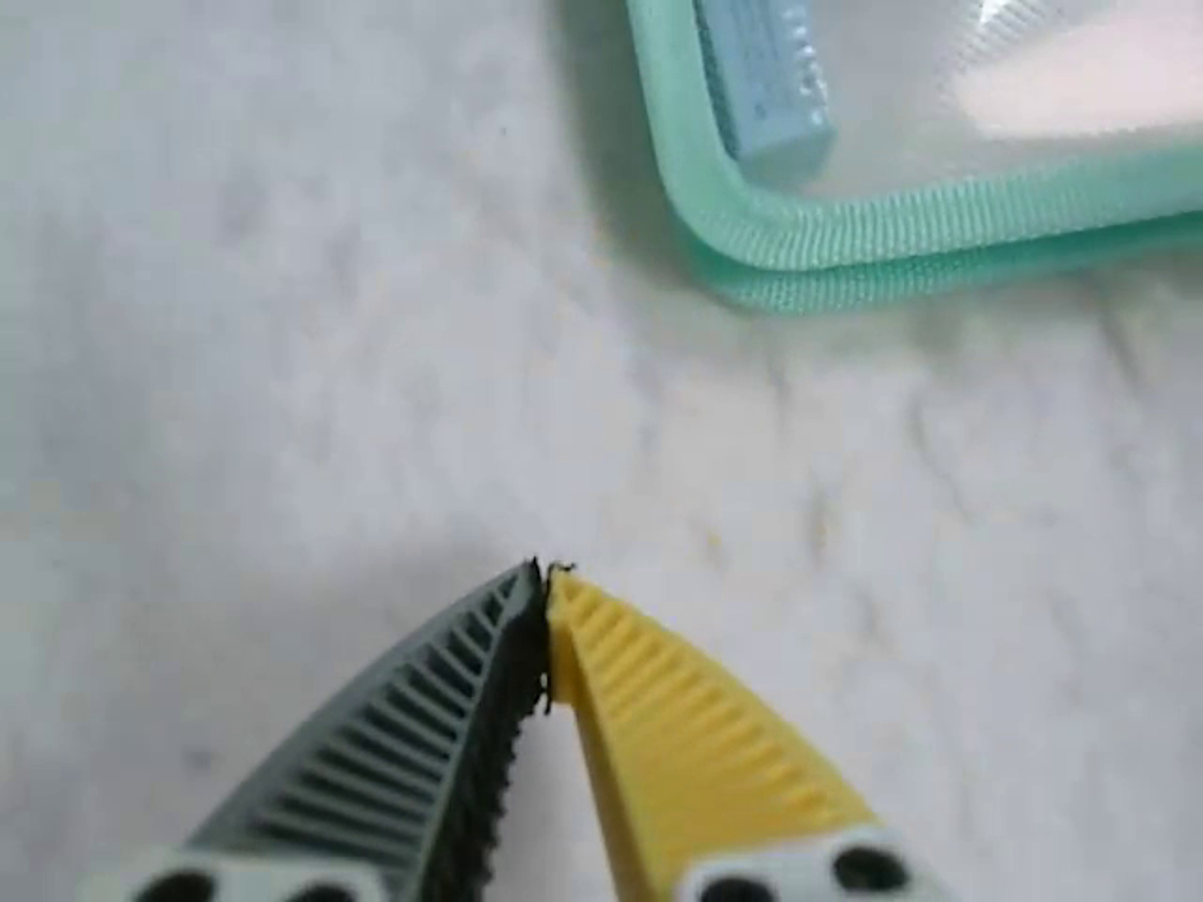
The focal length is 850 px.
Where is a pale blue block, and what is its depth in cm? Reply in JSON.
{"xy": [762, 77], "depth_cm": 17.2}
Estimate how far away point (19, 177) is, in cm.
19.0
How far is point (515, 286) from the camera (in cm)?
18.0
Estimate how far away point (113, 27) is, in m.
0.20
